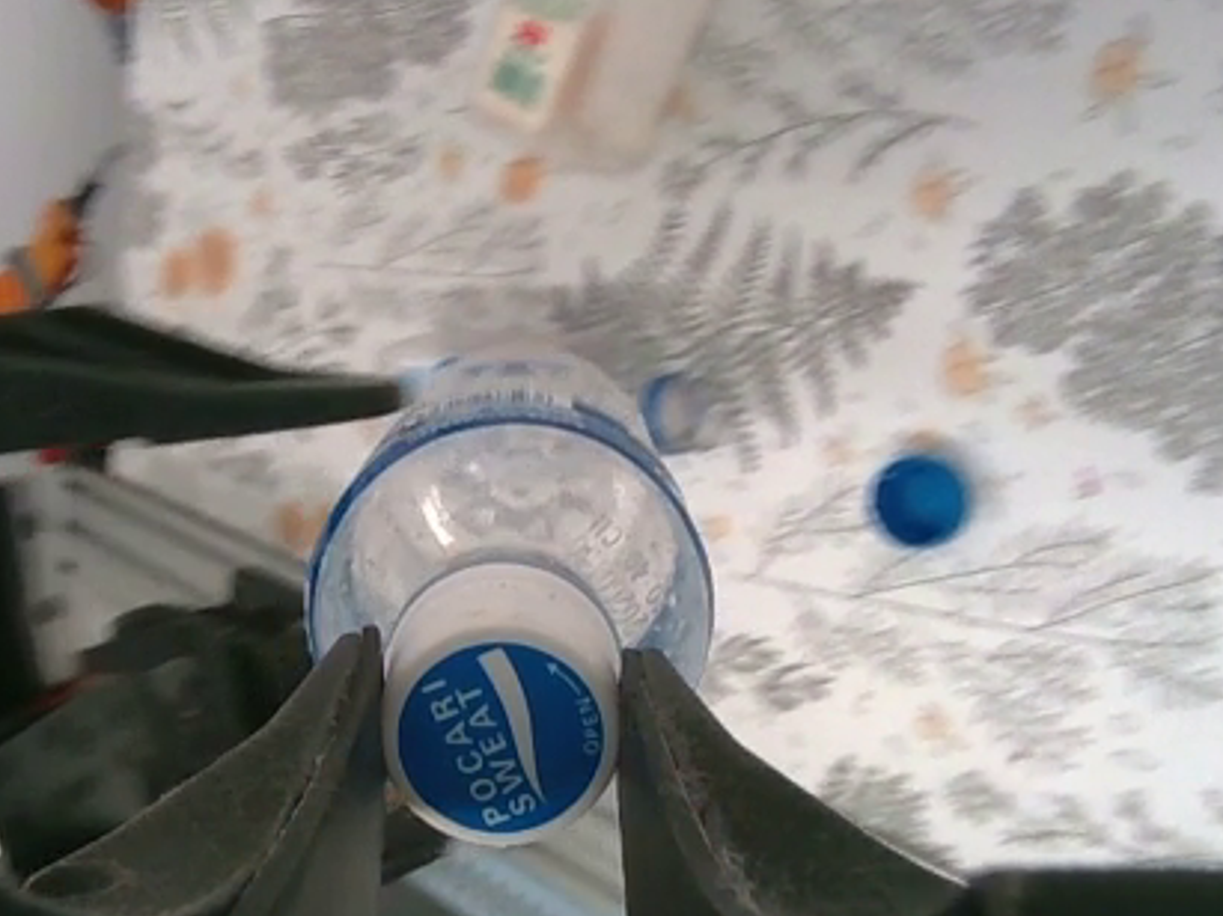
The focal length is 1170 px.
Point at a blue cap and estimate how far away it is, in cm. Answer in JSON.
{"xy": [917, 504], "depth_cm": 39.0}
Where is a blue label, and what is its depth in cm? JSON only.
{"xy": [501, 727], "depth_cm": 11.0}
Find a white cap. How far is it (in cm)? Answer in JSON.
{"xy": [501, 655], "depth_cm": 13.1}
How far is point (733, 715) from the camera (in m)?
0.45
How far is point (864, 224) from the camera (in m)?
0.40
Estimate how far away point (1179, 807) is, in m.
0.35
